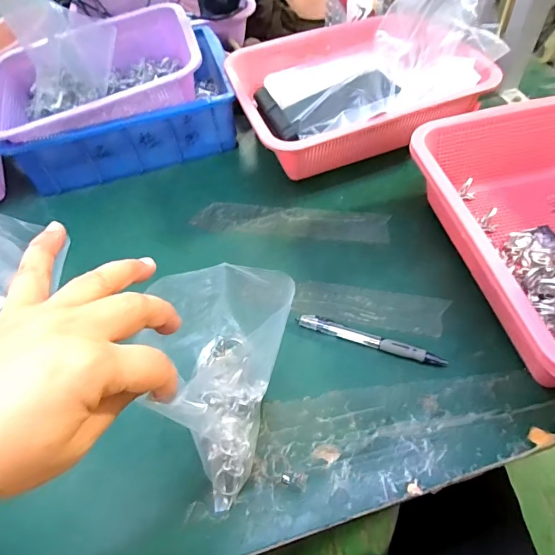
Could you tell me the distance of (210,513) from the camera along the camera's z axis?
328mm

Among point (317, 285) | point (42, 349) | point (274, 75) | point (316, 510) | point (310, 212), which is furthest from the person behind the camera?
point (274, 75)

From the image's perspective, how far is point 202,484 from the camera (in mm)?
341

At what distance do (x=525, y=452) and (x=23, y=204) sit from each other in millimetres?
623

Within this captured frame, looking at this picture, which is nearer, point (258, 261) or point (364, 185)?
point (258, 261)

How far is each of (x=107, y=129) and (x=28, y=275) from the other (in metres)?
0.366

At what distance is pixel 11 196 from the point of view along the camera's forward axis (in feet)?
1.894

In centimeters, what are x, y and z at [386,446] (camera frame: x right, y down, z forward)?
(8.8, 13.6, 34.7)

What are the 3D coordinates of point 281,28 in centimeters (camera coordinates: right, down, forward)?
(0.7, -40.8, 70.7)

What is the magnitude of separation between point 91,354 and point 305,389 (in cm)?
23.4

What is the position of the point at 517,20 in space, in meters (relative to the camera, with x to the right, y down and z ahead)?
(0.300, -0.320, 0.537)

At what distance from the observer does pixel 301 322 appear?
415 mm

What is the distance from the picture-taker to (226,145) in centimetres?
58.6

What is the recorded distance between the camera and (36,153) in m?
0.528

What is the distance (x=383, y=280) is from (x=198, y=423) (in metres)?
0.233

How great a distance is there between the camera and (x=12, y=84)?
56.5 cm

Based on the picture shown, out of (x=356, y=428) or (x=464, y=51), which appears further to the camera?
(x=464, y=51)

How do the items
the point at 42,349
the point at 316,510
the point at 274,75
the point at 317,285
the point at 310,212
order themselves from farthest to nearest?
1. the point at 274,75
2. the point at 310,212
3. the point at 317,285
4. the point at 316,510
5. the point at 42,349

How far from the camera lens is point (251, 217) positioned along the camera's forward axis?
51.5cm

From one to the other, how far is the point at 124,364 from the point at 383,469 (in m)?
0.238

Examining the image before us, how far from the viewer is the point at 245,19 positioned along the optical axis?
2.277 ft

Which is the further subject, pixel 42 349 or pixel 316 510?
pixel 316 510

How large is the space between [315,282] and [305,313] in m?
0.043
